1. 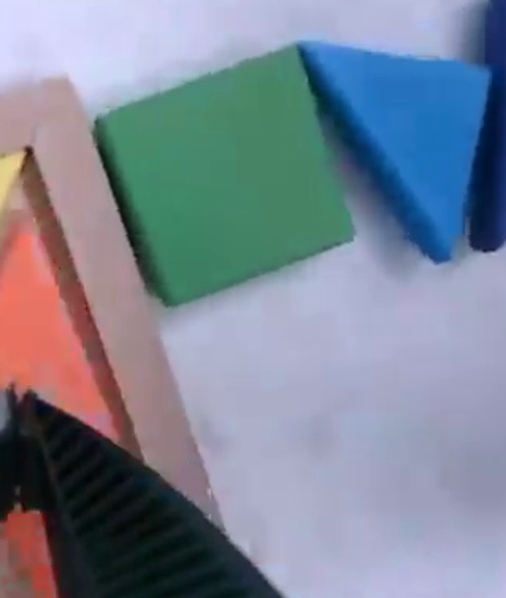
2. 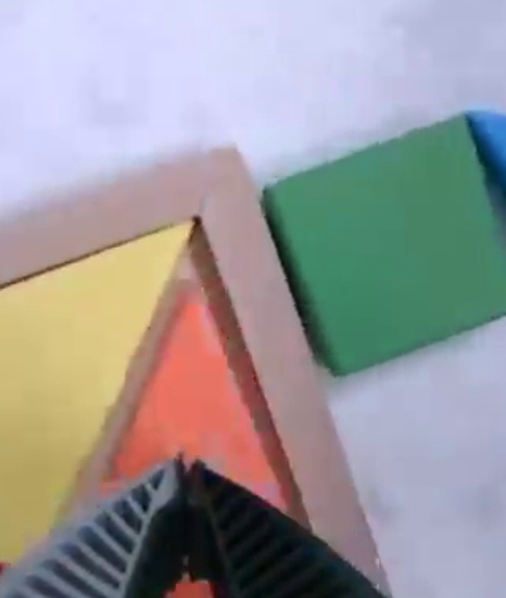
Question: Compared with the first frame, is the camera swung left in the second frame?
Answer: yes

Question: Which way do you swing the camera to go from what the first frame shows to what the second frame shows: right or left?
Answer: left

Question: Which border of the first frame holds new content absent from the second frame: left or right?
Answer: right

